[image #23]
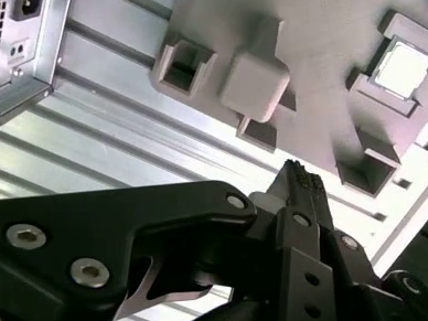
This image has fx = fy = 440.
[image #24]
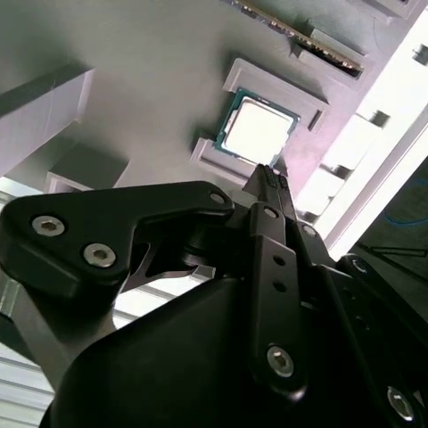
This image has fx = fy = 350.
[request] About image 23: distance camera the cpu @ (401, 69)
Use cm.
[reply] 32.5 centimetres
